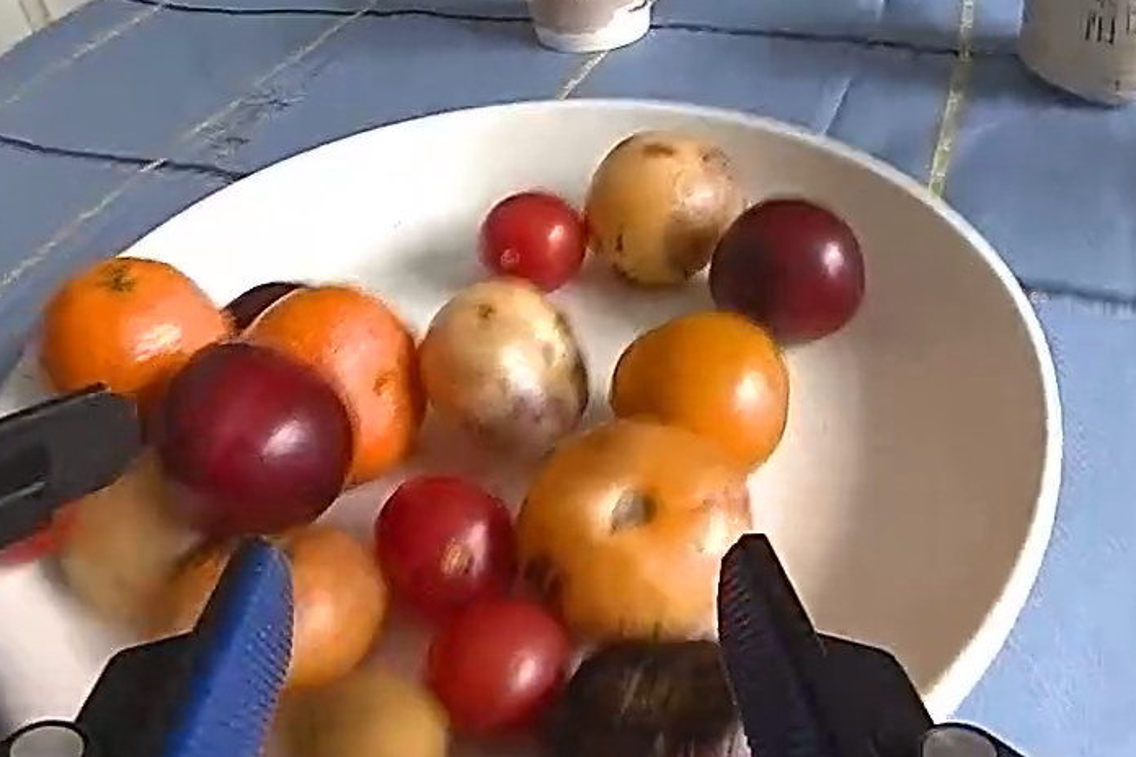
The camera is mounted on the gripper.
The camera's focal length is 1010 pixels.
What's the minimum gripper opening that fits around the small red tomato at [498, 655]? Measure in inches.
approx. 1.0in
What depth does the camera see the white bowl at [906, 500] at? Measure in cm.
approx. 20.4cm
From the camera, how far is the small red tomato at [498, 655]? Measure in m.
approx. 0.169m
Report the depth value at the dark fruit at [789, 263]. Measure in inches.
approx. 9.4in
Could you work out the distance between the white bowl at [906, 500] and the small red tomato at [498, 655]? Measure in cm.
approx. 9.6cm
